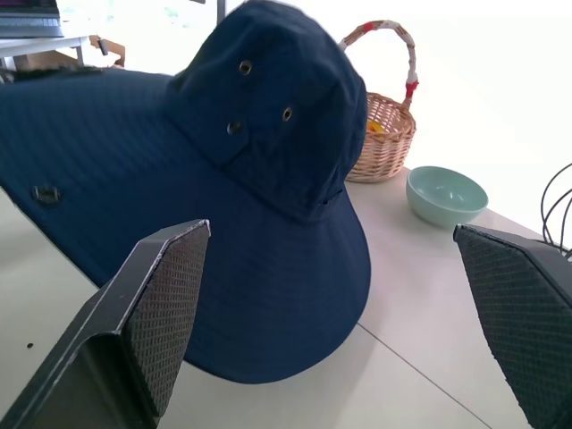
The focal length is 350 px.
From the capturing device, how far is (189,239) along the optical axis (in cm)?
8.7

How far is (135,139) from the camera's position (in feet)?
0.59

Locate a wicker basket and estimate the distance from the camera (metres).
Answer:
(384, 134), 0.585 metres

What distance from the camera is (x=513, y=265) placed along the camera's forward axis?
76mm

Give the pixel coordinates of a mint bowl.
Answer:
[444, 194]

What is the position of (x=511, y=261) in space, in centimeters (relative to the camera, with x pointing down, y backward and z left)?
(1.1, -7.7, -5.1)

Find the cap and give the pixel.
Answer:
(267, 180)

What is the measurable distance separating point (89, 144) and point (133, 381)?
0.13m

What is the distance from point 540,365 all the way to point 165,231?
0.276ft

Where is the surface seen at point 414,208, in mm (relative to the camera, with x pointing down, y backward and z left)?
(-8, -587, -224)

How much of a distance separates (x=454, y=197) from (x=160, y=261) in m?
0.63

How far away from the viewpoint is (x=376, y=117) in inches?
27.64

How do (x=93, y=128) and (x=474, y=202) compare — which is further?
(x=474, y=202)

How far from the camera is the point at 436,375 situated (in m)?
0.37

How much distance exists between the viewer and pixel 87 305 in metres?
0.06

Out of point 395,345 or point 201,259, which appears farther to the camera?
point 395,345

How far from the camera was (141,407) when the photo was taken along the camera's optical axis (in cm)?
6.4

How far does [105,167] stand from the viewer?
16.0 cm

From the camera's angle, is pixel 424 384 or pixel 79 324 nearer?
pixel 79 324

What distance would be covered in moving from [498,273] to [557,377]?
0.081 feet
